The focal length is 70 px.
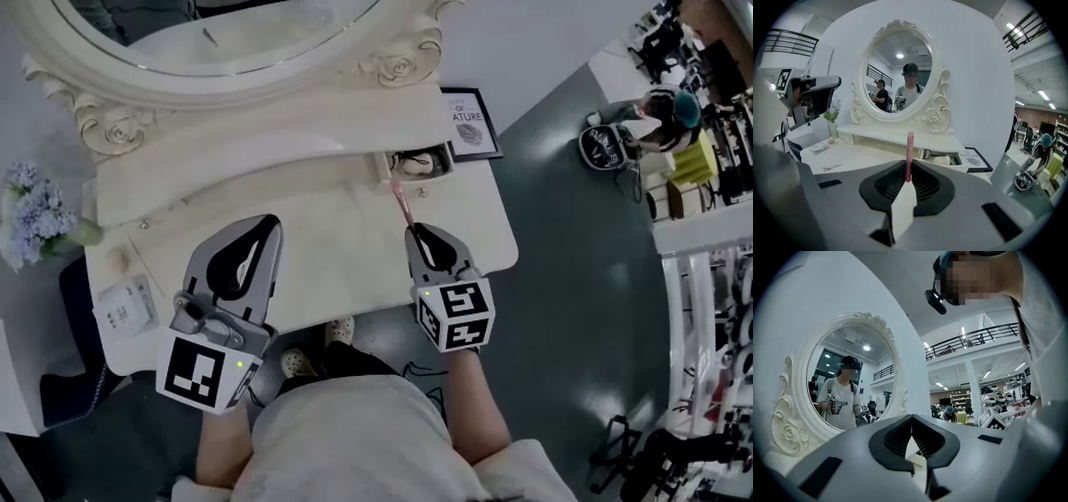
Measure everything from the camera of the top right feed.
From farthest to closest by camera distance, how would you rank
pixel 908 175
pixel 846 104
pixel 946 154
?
pixel 846 104 → pixel 946 154 → pixel 908 175

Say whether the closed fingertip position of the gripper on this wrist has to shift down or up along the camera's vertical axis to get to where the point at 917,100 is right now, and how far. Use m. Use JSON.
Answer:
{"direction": "up", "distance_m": 0.169}

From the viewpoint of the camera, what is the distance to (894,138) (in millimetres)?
318

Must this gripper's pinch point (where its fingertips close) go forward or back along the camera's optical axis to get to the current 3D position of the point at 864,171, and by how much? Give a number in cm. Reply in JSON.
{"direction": "back", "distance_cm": 4.5}

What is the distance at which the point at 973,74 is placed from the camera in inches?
10.76

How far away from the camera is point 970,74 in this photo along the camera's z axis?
0.908ft

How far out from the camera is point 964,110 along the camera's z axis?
0.323 m

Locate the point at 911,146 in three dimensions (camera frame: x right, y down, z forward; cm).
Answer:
(0.0, 3.3, 10.8)

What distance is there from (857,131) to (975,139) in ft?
2.296

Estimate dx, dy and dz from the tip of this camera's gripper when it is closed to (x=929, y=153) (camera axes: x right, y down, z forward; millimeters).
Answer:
(72, 51, 144)

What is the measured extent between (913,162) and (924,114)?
11.59 inches

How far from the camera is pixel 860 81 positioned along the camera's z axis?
1.330 feet

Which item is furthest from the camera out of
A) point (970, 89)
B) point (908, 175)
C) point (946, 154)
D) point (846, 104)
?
point (846, 104)

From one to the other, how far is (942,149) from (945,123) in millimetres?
151

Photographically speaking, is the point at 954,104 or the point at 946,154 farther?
the point at 954,104

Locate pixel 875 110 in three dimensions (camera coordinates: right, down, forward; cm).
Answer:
(-21.7, -8.9, 42.6)

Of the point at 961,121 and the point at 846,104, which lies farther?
the point at 846,104

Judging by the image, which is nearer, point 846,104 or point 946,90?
point 946,90

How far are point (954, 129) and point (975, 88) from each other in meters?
0.251

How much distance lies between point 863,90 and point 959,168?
0.637 metres

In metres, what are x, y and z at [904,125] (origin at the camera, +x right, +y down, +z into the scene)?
(-0.035, 0.004, 0.404)

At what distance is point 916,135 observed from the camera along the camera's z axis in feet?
1.162

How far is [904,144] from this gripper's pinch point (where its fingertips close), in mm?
187

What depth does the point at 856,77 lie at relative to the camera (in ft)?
1.295

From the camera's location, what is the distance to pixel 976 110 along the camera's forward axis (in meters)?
0.313

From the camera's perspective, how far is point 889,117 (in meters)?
0.398

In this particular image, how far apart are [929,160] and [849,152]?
396 millimetres
